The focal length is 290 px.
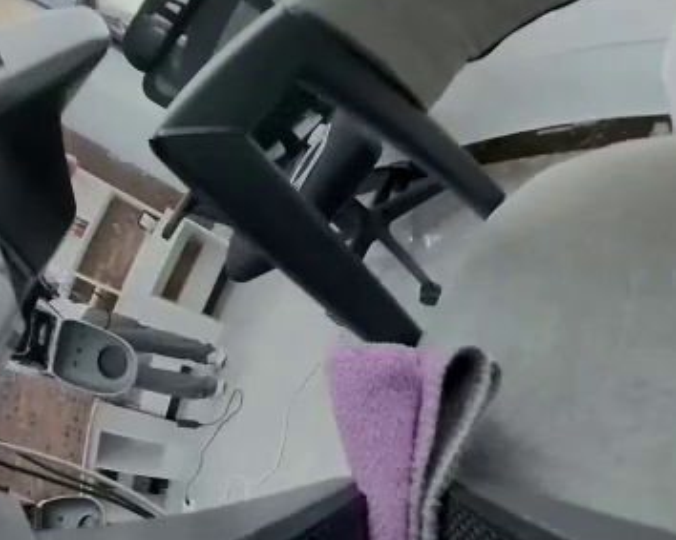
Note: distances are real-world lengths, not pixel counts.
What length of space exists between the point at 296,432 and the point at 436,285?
739 millimetres

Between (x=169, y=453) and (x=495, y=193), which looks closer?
(x=495, y=193)

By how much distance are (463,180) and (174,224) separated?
0.812 m

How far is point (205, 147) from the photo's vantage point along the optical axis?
0.139 meters

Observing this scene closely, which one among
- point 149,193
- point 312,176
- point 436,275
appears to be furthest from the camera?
point 149,193

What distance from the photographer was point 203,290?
2.750 metres

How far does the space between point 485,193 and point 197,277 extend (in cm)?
293.3

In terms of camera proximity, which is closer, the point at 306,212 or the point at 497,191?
the point at 306,212

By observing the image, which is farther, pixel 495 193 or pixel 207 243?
pixel 207 243

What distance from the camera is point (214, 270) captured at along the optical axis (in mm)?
2886

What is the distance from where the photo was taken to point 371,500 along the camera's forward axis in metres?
0.075

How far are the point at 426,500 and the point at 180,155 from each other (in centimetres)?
17.6

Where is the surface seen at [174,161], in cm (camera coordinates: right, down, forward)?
(-7.9, -5.4, 13.6)

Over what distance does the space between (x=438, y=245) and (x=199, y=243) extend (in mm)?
2605

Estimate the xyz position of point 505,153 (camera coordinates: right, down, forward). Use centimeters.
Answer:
(51.7, -40.5, 83.6)

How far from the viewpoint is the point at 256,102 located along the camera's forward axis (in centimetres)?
15.0

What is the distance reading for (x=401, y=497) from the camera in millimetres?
72

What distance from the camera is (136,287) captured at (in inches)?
82.83

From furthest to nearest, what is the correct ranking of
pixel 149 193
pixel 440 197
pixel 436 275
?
1. pixel 149 193
2. pixel 440 197
3. pixel 436 275

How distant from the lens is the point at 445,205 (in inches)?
38.23

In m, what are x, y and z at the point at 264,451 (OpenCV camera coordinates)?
(-0.345, 0.743, 1.074)

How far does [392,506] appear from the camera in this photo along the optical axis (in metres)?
0.072

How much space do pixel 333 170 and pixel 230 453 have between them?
1444 millimetres
